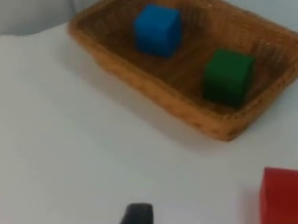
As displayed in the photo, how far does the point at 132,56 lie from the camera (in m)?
0.679

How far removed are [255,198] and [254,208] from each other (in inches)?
0.50

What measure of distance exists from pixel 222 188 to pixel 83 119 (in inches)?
7.82

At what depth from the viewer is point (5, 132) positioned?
603 mm

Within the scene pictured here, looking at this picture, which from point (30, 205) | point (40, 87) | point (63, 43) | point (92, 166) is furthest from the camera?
point (63, 43)

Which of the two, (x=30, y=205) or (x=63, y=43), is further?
(x=63, y=43)

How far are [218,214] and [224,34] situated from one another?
276 mm

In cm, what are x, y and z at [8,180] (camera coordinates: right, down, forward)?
(-16.0, 7.8, 55.1)

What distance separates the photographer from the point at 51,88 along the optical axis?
65.4 cm

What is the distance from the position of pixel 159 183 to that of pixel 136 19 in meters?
0.240

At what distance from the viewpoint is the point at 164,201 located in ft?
1.722

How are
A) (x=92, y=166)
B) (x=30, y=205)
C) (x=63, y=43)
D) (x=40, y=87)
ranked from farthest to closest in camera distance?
(x=63, y=43), (x=40, y=87), (x=92, y=166), (x=30, y=205)

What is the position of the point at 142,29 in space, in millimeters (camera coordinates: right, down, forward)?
(-9, -113, 652)

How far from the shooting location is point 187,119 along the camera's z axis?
58.0cm

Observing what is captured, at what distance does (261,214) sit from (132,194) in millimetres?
139

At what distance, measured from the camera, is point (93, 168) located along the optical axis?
559mm

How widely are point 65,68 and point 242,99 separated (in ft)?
0.838

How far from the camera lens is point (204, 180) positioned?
1.777ft

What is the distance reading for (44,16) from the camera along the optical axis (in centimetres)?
76.5

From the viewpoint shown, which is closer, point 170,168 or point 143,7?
point 170,168

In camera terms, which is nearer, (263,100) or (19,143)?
(263,100)

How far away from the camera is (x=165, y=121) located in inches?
23.87

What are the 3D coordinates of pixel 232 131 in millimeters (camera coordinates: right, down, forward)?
(97, 23, 560)
